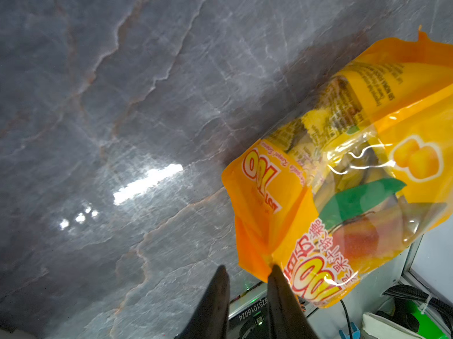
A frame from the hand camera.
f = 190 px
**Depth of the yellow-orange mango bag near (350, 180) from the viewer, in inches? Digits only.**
4.3

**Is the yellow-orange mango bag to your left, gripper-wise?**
No.

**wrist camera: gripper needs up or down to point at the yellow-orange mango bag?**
up

